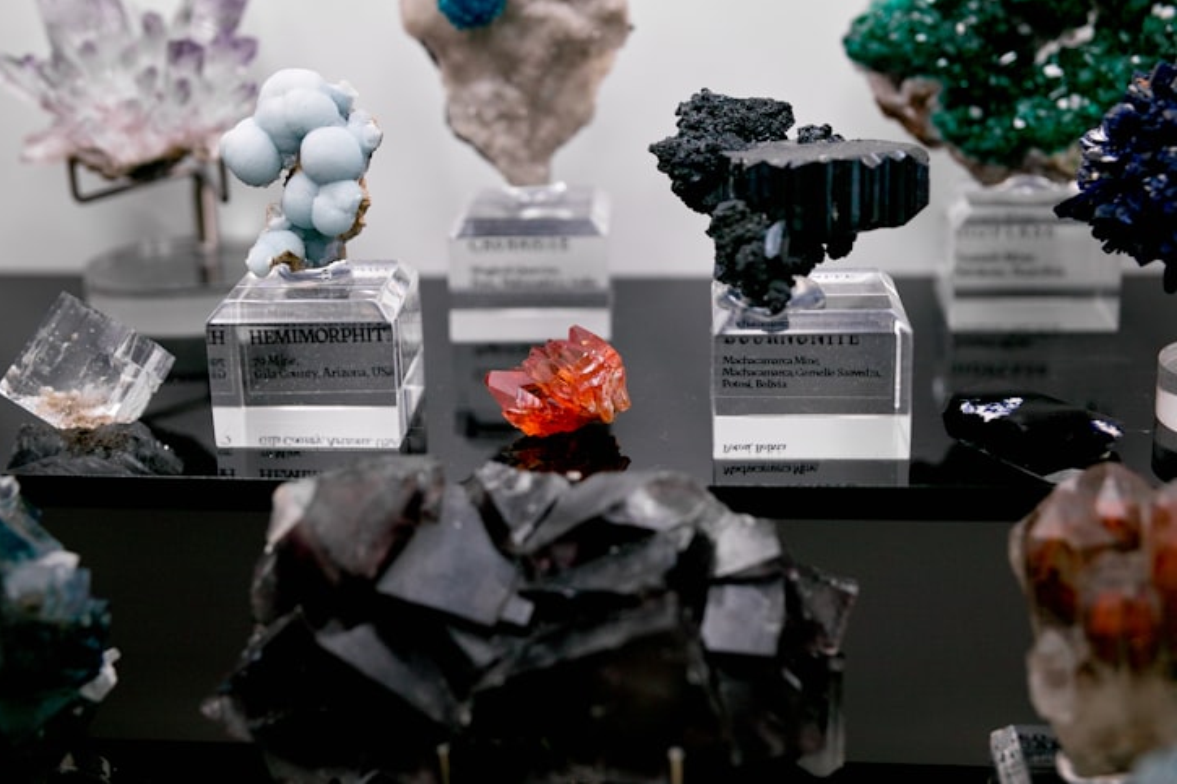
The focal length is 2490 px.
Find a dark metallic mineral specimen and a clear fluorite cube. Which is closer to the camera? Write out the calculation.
Dark metallic mineral specimen: pixel (531, 633), depth ≈ 51.8 cm
Clear fluorite cube: pixel (85, 369), depth ≈ 60.4 cm
Comparison: 51.8 < 60.4
Answer: dark metallic mineral specimen
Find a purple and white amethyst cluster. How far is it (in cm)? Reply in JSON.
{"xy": [130, 67], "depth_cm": 68.6}
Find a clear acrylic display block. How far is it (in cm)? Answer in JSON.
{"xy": [319, 359], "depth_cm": 57.9}
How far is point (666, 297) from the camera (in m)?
0.698
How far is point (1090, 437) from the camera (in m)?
0.575
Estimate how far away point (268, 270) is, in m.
0.587
